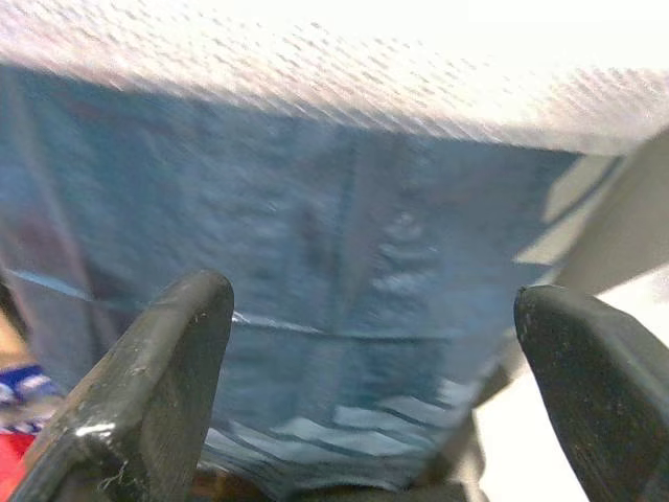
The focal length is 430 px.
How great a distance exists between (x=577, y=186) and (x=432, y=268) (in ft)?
0.45

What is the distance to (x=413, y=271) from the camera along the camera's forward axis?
0.37 meters

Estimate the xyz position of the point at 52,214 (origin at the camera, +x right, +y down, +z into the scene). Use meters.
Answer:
(-0.230, -0.026, 0.335)

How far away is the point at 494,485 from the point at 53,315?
584 millimetres

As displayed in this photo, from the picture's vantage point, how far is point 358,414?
51.3 cm

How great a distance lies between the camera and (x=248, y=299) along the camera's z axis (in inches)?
15.07

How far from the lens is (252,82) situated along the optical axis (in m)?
0.25

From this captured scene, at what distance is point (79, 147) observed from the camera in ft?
0.95

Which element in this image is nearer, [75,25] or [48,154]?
[75,25]

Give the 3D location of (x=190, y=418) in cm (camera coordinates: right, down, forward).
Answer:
(-2.6, 3.0, 7.3)

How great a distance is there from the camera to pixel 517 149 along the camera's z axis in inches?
12.06

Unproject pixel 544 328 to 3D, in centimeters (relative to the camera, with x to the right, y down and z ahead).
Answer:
(4.3, 1.7, 9.0)

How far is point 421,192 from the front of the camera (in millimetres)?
322

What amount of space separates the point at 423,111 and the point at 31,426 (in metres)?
0.82

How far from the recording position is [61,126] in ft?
0.91

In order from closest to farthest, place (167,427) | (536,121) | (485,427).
1. (167,427)
2. (536,121)
3. (485,427)

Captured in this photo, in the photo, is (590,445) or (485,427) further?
(485,427)

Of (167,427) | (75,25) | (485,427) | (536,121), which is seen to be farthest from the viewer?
(485,427)

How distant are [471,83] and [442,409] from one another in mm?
408

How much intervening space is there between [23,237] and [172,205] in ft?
0.50

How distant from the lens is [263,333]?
41.3cm

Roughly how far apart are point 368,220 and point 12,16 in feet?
0.81

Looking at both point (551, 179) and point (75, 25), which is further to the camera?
point (551, 179)
